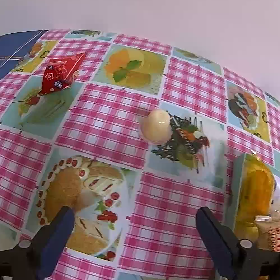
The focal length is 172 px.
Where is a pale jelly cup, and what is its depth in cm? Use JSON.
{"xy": [157, 126], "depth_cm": 20.4}
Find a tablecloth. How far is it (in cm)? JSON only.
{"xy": [106, 126], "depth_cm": 22.8}
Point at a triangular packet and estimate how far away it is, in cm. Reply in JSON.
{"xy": [60, 71], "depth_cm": 19.6}
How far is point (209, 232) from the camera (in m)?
0.090
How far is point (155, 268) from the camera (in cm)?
16.9
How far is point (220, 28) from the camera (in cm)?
23.5
